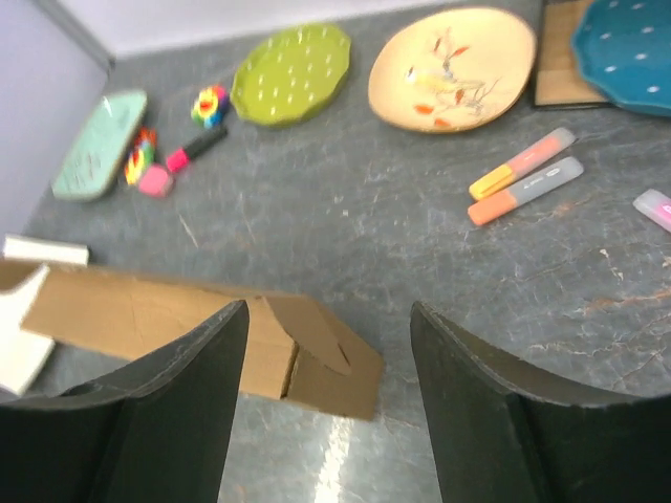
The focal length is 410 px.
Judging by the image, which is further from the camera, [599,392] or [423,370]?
[423,370]

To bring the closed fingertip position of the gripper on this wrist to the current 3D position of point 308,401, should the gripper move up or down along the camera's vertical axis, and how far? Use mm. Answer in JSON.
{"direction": "down", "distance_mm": 73}

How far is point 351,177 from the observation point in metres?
0.51

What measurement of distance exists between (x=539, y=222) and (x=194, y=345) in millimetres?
390

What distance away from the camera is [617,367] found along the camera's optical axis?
0.33 metres

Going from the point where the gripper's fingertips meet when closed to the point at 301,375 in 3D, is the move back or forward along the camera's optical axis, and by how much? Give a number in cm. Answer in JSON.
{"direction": "forward", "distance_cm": 9.6}

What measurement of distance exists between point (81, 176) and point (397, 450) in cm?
66.9

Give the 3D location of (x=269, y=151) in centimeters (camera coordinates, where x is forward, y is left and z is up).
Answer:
(57.9, 9.0, 14.3)

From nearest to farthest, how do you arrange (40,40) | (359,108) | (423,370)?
1. (423,370)
2. (359,108)
3. (40,40)

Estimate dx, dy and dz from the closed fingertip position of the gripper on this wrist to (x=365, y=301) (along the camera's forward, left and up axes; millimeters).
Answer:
(287, -36, -31)

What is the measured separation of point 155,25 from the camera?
78.2 centimetres

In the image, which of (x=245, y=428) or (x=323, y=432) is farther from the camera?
(x=245, y=428)

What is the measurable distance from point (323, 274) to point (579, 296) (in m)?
0.25

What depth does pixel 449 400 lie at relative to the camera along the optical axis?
0.10 m

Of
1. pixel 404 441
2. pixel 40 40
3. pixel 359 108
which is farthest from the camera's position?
pixel 40 40

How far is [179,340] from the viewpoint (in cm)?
10.5

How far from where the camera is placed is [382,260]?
0.45 meters

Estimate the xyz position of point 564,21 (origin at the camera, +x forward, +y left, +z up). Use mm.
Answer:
(475, -271, 271)

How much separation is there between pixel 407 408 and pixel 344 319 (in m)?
0.11

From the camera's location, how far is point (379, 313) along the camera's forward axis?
0.42 metres

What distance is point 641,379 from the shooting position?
1.067 feet

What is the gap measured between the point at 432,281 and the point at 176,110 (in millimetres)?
539

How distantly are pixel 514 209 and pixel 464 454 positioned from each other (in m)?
0.37

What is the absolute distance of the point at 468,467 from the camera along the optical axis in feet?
0.29

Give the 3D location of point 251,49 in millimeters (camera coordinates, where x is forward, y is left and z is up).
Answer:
(697, 141, 347)

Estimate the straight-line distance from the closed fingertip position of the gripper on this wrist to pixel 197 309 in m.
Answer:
0.16
